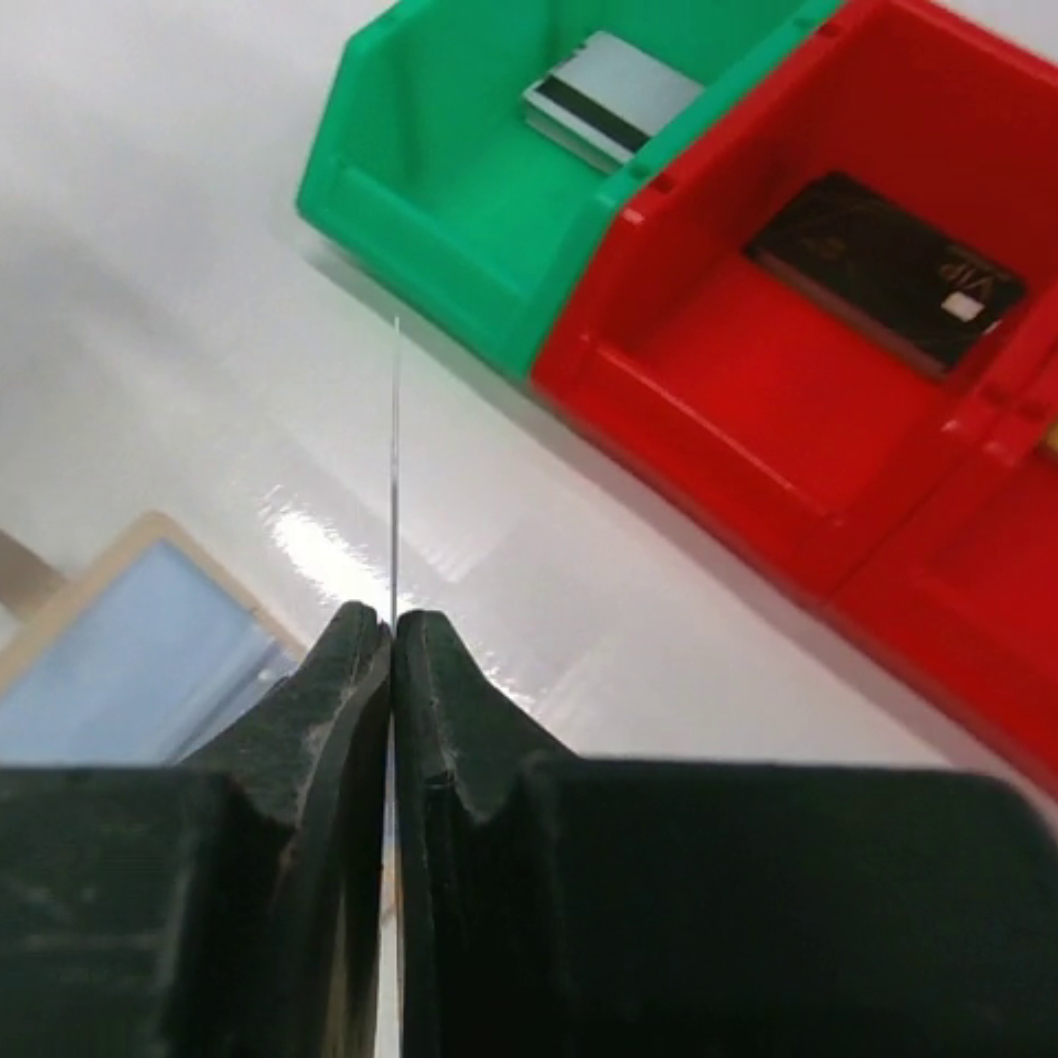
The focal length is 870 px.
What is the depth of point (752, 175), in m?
0.299
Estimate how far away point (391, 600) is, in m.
0.305
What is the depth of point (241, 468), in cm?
33.1
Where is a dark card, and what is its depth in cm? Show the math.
Pixel: (913, 287)
Opposite edges: (785, 207), (985, 332)
Size in pixels = √((985 − 785)² + (332 − 207)²) = 236 px
Real size ≈ 8.6 cm
Depth = focal length × real size / size in pixels = 870 × 8.6 / 236 = 31.7 cm
